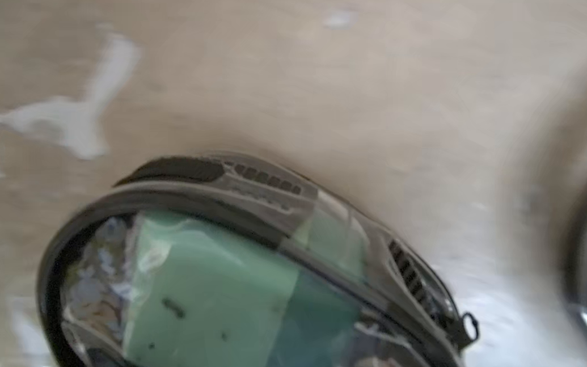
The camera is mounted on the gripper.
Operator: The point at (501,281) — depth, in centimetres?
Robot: 10.4 centimetres
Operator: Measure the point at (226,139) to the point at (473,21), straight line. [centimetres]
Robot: 7.1 centimetres
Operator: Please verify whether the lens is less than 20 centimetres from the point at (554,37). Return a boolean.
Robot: true
